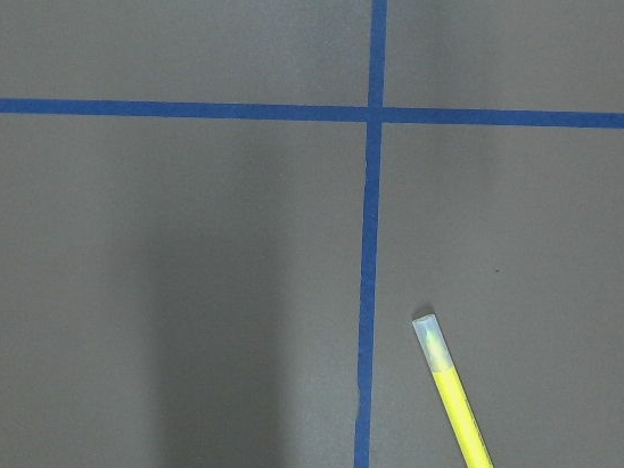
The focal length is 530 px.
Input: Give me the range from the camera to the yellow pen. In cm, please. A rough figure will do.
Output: I'd say 34 centimetres.
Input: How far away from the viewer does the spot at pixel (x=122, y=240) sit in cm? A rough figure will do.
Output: I'd estimate 36 centimetres.
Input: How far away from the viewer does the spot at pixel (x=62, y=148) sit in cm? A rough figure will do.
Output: Depth: 36 centimetres.
